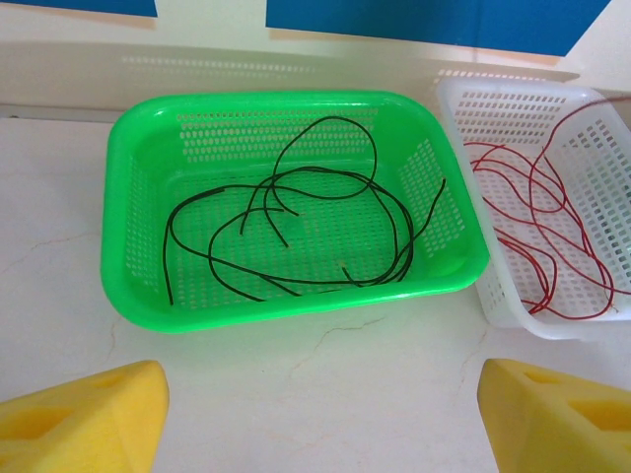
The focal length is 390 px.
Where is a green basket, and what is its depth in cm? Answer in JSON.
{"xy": [180, 147], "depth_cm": 46.4}
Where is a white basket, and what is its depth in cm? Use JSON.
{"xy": [516, 113], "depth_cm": 55.7}
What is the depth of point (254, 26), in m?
0.461
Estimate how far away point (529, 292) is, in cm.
48.4
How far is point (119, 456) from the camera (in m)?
0.074
